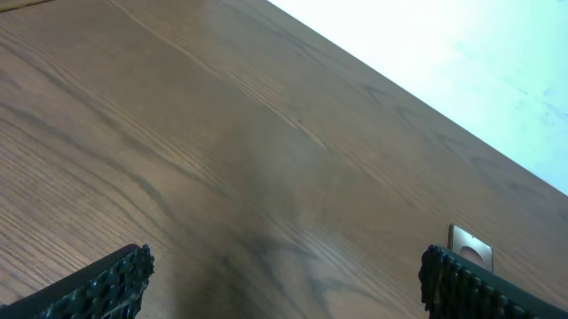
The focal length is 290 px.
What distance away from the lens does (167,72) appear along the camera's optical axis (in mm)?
462

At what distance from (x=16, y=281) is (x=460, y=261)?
0.349 meters

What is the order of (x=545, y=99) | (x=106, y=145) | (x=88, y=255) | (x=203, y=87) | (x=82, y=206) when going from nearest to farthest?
(x=88, y=255) → (x=82, y=206) → (x=106, y=145) → (x=203, y=87) → (x=545, y=99)

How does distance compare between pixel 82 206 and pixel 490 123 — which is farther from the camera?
pixel 490 123

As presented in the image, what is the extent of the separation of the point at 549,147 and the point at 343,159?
1.699 ft

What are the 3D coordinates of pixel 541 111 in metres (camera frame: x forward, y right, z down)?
(0.606, 0.543, -0.103)

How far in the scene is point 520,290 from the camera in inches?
2.57

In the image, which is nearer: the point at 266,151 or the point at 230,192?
the point at 230,192

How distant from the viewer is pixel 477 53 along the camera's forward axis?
0.594 m

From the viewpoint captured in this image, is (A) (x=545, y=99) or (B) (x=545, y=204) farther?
(B) (x=545, y=204)

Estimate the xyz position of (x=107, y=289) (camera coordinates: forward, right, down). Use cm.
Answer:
(7.8, -4.9, 3.6)

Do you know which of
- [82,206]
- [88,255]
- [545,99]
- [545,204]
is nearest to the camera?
[88,255]

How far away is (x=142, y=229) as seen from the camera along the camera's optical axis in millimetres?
317

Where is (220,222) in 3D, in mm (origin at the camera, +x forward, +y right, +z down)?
(352, -80, 77)

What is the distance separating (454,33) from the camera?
0.590 metres

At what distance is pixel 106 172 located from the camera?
13.30 inches

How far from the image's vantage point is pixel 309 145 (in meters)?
0.480

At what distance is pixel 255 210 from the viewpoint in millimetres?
378

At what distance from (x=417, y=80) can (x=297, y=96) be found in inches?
12.82

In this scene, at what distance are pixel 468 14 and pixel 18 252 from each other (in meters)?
0.775

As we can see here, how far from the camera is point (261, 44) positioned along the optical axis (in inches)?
23.68

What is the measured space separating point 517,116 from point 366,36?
38.0 cm

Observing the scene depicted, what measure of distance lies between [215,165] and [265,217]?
100 mm
